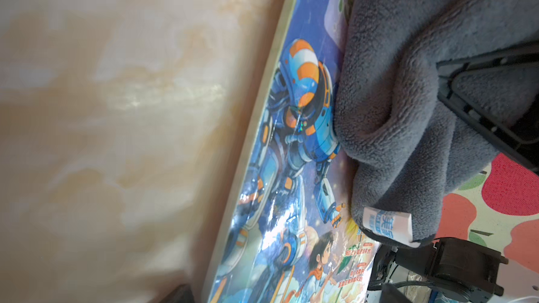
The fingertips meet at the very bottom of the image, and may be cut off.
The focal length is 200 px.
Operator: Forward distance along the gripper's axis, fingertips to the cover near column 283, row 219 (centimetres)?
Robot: 2.9 centimetres
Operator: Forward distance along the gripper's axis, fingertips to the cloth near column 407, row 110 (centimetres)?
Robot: 5.1 centimetres
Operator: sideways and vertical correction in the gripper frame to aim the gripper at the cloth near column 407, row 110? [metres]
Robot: 0.066 metres right; 0.069 metres up
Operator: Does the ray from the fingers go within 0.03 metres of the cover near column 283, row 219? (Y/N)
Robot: Y
